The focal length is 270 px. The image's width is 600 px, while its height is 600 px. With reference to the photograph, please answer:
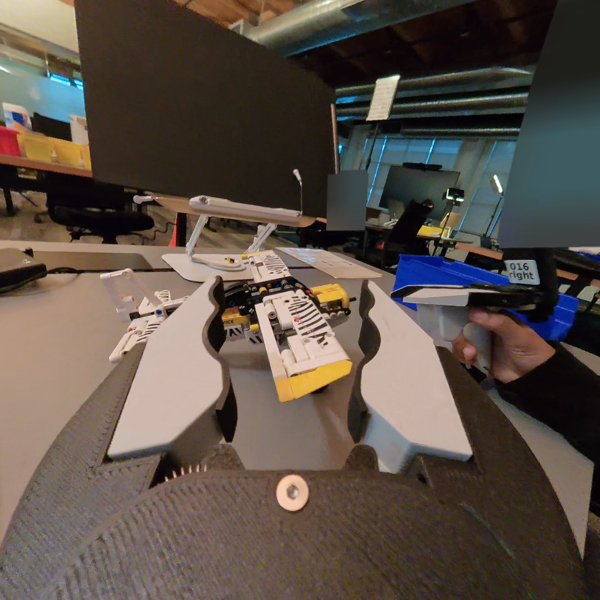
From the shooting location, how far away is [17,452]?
16.7 centimetres

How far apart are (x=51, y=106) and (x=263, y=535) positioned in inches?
282.02

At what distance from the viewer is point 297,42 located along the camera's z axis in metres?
3.62

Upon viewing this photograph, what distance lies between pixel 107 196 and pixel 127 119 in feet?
5.80

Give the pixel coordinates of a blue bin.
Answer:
(464, 274)

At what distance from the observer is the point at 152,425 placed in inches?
2.53

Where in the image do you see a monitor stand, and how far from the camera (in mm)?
(218, 260), 597 mm

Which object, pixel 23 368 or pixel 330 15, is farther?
pixel 330 15

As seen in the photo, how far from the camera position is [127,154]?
374 mm

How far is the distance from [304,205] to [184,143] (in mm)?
239

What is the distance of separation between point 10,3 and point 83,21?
284.58 inches

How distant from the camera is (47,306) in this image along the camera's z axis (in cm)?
31.9

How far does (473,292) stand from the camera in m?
0.29

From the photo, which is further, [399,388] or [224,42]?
[224,42]

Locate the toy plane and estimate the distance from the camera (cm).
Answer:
(289, 320), 21.1 cm

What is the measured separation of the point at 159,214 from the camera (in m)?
4.22

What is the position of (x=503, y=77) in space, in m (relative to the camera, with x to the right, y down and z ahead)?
(2.842, -3.091, 3.935)

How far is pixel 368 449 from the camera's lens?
2.36 inches

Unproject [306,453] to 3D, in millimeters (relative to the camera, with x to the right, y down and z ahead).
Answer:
(5, 121, 211)

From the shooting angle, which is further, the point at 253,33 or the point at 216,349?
the point at 253,33
